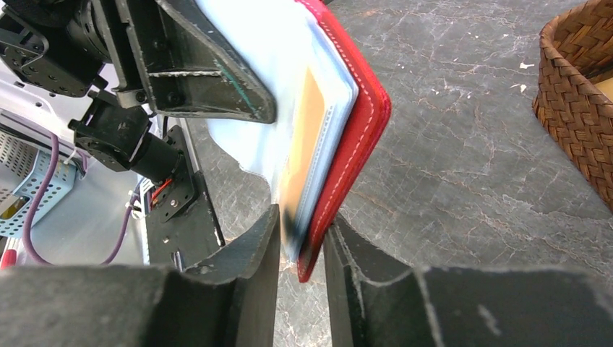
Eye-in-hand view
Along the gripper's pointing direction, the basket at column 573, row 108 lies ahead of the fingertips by 72 millimeters.
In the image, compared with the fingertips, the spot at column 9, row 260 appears lower.
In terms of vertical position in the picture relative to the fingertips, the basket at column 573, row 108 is further up.
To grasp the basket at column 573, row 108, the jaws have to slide right.
